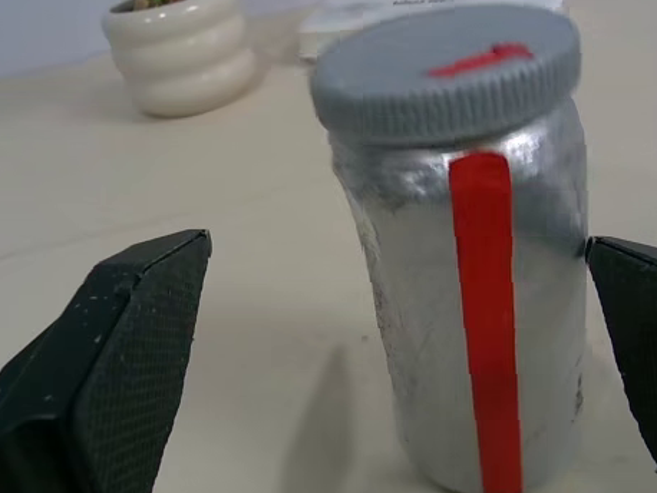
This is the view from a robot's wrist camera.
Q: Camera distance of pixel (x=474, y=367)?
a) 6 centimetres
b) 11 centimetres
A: b
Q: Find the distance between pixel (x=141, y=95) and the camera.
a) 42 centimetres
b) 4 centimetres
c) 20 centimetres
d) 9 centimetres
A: a
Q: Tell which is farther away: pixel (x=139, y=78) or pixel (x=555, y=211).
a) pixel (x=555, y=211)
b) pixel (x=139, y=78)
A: b
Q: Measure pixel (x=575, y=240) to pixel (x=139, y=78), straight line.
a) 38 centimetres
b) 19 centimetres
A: a
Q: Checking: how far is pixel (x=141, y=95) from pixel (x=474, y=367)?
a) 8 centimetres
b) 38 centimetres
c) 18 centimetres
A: b
